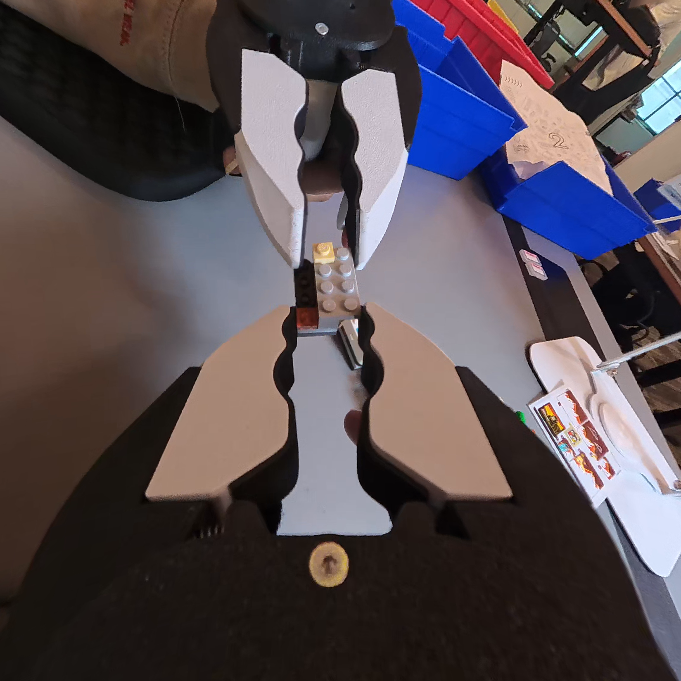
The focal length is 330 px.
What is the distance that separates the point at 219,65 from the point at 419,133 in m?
0.334

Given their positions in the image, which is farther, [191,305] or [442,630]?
[191,305]

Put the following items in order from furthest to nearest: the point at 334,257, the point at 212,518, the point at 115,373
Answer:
the point at 115,373, the point at 334,257, the point at 212,518

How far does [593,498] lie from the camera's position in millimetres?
311

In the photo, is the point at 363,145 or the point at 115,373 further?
the point at 115,373

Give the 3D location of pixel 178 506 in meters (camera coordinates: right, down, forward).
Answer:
(-0.030, 0.030, 0.061)

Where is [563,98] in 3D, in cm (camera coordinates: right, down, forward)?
(186.3, -204.5, 279.7)

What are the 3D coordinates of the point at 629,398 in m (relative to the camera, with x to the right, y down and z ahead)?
(0.377, 0.074, 0.454)

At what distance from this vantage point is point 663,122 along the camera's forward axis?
452.9 cm

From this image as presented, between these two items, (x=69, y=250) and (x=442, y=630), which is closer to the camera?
(x=442, y=630)

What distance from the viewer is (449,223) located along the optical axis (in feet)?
1.390

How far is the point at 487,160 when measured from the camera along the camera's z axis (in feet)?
1.758

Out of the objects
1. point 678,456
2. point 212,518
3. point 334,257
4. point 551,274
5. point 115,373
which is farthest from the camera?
point 678,456

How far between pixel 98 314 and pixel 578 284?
655 millimetres

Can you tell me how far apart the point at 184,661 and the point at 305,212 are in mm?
122

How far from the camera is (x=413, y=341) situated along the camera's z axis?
0.348 ft

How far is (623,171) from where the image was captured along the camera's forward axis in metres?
4.171

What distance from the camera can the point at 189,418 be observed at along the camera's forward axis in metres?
0.078

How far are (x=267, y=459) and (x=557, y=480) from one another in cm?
5.8

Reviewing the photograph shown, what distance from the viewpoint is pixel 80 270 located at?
0.174 meters

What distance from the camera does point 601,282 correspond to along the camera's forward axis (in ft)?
6.373

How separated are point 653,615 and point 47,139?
1.805 feet

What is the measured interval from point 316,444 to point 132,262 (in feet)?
0.504
